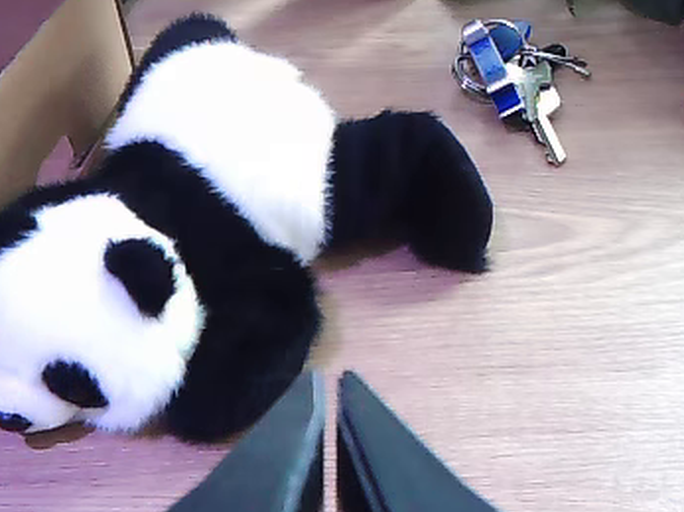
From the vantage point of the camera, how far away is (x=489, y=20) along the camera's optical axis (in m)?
0.466

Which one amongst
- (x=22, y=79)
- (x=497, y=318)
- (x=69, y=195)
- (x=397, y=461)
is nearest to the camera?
(x=397, y=461)

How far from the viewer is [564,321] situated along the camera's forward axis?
29.9 cm

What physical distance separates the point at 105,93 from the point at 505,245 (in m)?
0.203

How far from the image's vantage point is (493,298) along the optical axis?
30.9 centimetres

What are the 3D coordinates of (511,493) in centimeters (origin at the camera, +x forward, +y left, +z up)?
(25.2, -4.6, -6.5)

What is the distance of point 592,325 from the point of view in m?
0.296

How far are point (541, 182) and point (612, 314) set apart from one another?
75 millimetres

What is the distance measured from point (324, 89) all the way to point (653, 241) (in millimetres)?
172

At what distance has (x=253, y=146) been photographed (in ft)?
0.948

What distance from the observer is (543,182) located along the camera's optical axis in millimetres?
357

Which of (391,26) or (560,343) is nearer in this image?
(560,343)

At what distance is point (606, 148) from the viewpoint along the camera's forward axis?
372 millimetres

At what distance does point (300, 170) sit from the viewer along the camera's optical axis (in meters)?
0.295

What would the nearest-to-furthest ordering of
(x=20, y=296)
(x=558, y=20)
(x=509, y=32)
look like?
1. (x=20, y=296)
2. (x=509, y=32)
3. (x=558, y=20)

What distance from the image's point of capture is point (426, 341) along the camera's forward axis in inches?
11.65

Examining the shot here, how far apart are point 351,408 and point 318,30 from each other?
15.03 inches

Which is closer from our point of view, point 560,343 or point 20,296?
point 20,296

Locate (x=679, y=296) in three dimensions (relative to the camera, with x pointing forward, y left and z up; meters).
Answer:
(0.304, -0.112, -0.013)

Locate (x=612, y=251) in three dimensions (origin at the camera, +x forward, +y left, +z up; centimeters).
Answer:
(32.3, -9.6, 0.2)

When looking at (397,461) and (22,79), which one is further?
(22,79)

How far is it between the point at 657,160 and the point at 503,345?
123 millimetres

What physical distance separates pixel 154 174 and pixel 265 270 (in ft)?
0.152
